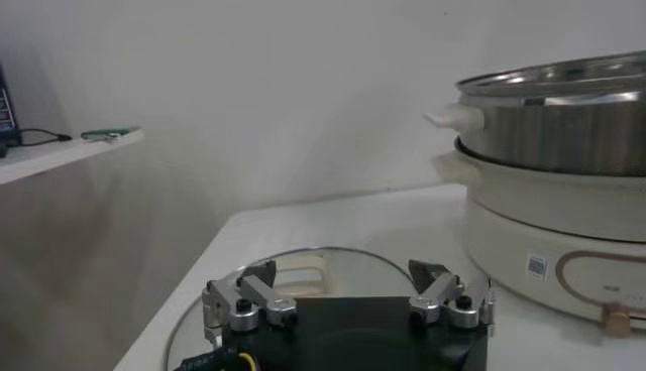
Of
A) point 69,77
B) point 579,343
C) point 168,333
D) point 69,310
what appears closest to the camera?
point 579,343

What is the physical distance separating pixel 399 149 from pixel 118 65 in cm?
58.2

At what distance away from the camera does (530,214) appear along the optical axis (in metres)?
0.296

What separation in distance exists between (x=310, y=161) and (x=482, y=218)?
406 millimetres

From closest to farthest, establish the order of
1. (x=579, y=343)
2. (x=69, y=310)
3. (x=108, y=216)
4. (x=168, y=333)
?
(x=579, y=343)
(x=168, y=333)
(x=108, y=216)
(x=69, y=310)

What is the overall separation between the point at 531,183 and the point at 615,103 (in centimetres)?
8.3

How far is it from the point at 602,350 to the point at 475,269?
0.145 metres

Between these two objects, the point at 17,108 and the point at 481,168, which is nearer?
the point at 481,168

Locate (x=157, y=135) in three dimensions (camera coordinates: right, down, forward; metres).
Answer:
(-0.352, -0.111, 0.689)

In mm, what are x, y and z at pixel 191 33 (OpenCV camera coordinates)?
(-255, -293, 622)

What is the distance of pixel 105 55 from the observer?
641 mm

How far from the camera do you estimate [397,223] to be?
562 millimetres

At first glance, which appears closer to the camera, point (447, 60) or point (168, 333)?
point (168, 333)

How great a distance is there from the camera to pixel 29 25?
628mm

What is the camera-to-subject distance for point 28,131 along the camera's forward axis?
66.3 centimetres

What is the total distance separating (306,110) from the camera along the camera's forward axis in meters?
0.660

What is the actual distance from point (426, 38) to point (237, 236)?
50.0 centimetres

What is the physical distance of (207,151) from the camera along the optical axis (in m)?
0.697

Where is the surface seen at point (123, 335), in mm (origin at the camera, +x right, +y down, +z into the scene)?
(-537, 388, 870)

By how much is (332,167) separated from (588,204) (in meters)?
0.483

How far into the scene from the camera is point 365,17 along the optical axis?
0.599 m

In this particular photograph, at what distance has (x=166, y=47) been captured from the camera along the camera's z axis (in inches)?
24.89
